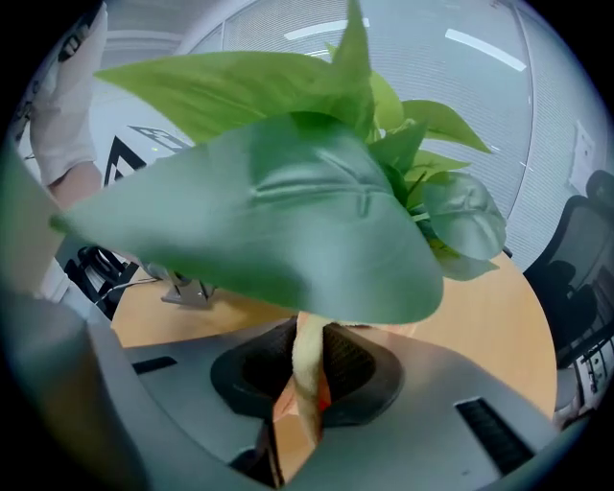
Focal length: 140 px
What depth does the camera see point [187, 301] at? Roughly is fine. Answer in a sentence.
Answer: The estimated depth of point [187, 301] from the camera is 13 centimetres.
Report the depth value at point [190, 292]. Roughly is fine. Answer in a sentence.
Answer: Measured from the camera, point [190, 292] is 12 centimetres away.
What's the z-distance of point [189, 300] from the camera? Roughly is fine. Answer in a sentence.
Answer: Along the camera's viewing axis, point [189, 300] is 13 centimetres out.
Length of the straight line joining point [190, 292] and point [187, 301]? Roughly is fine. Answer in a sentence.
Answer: The estimated distance from point [187, 301] to point [190, 292] is 2 centimetres.
